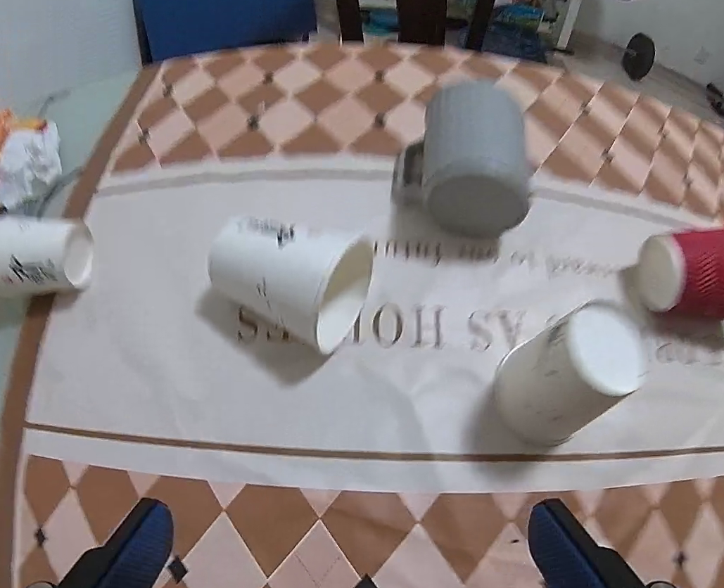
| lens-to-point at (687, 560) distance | 0.208 m |
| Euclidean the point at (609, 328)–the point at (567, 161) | 0.246 m |
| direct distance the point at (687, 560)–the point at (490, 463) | 0.191 m |
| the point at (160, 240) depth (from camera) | 0.327 m |
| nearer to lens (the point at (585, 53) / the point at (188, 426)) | the point at (188, 426) |
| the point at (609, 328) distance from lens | 0.201 m |
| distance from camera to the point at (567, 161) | 0.381 m |
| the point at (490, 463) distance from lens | 0.248 m |
